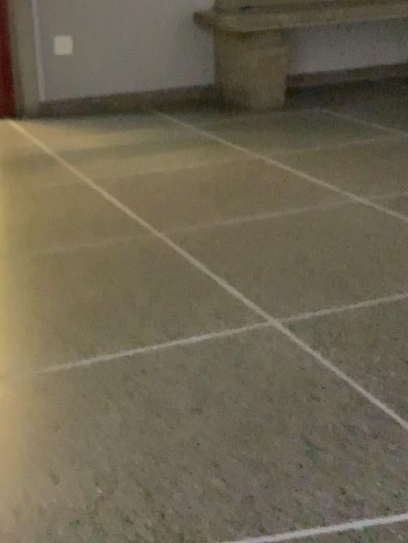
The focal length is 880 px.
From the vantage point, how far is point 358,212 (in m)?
2.67

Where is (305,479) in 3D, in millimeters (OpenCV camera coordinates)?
(153, 314, 1395)

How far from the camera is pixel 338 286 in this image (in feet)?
6.95

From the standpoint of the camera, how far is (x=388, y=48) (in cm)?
454

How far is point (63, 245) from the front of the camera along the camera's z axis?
7.92ft

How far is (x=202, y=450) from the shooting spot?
58.0 inches

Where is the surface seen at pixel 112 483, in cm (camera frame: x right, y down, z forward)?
(-14, 32, 139)

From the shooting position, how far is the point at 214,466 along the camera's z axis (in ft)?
4.69

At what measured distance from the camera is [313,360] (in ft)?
5.78

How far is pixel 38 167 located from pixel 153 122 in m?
0.92

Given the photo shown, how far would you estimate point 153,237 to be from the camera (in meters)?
2.47

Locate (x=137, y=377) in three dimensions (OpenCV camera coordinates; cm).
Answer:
(-13, 20, 171)

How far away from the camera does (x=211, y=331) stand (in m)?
1.89
